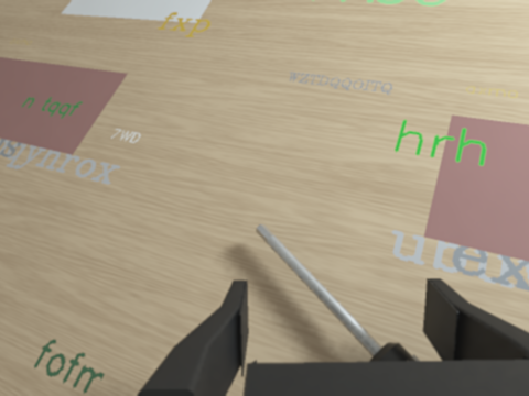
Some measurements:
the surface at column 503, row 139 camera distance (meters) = 0.209
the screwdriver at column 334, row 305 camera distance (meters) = 0.177
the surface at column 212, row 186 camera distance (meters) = 0.242
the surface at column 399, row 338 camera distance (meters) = 0.176
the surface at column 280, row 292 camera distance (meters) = 0.200
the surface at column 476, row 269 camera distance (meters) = 0.181
